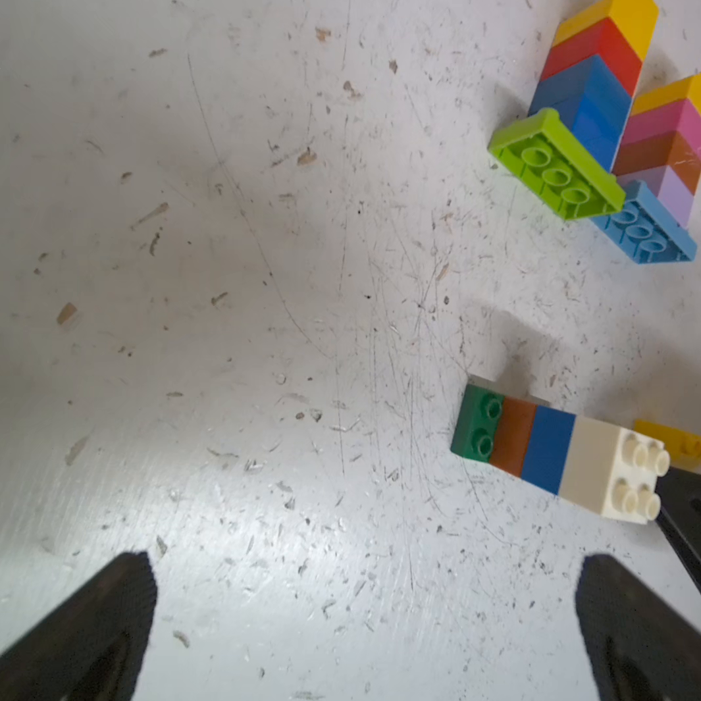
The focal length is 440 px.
Considering only the white lego brick located at (615, 461) and the blue brick located at (646, 231), is the blue brick located at (646, 231) in the background or the foreground? the background
With a gradient filter shading the upper part of the frame, which of the yellow brick located at (628, 6) or the white lego brick located at (615, 461) receives heavier shading? the yellow brick
If you faced the camera, which of your ears, left or right, would be farther from the white lego brick located at (615, 461)? right
